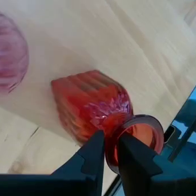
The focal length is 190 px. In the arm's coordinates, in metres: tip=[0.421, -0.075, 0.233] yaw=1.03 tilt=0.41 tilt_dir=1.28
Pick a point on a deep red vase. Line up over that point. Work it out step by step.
Deep red vase: pixel (93, 105)
Going straight down, the gripper lands at: (66, 101)
Offset right in the picture ≈ -0.003 m
Offset up in the picture ≈ 0.015 m, ignoring height (the point only appears below the landing spot because of the viewpoint)
Picture right, in the arm's axes = (cos(yaw), sin(yaw)) = (cos(1.03), sin(1.03)) = (0.515, 0.857)
Picture up, in the arm's axes = (-sin(yaw), cos(yaw)) = (-0.857, 0.515)
Move = offset right * picture right + offset up * picture up = -0.003 * (0.515, 0.857) + 0.015 * (-0.857, 0.515) = (-0.014, 0.005) m
New position = tip + move = (0.421, -0.075) + (-0.014, 0.005) = (0.407, -0.070) m
Distance to move = sqrt((-0.014)^2 + 0.005^2) = 0.015 m
Lined up before moving (within 0.02 m)? 0.015 < 0.02, so yes
